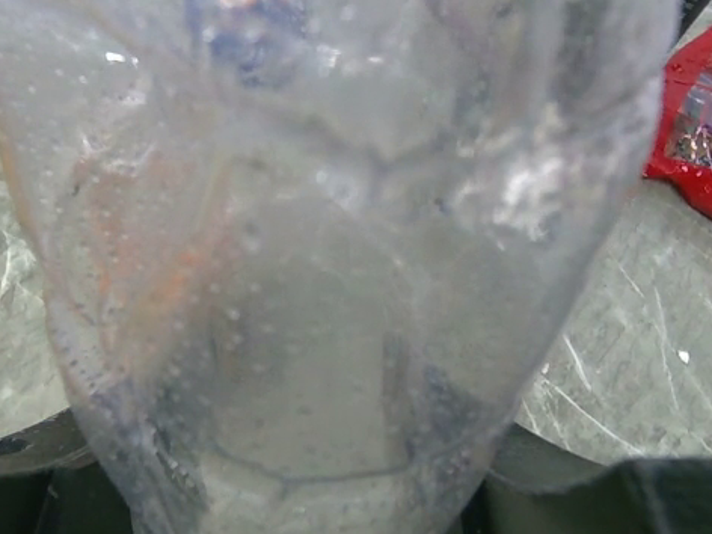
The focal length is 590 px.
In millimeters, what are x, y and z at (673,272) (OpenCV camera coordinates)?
(244, 4, 464)

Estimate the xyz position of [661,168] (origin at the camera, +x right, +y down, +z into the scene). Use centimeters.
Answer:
(25.0, -8.1, 49.4)

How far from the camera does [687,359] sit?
42.6 cm

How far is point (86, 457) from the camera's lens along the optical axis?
0.072m

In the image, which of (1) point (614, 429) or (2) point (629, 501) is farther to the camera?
(1) point (614, 429)

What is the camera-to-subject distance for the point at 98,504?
0.072 metres

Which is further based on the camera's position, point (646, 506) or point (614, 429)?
point (614, 429)

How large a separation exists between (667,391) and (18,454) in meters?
0.431

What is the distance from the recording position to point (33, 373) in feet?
1.150

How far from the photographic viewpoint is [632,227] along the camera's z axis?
1.575ft

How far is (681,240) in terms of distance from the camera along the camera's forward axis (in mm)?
482

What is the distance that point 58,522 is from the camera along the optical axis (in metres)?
0.061

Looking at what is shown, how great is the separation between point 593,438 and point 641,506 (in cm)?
38.7

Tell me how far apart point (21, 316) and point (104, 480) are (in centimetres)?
34.6

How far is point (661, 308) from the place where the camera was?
1.459 ft

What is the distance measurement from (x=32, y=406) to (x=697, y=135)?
533mm

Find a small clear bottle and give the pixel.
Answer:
(299, 211)
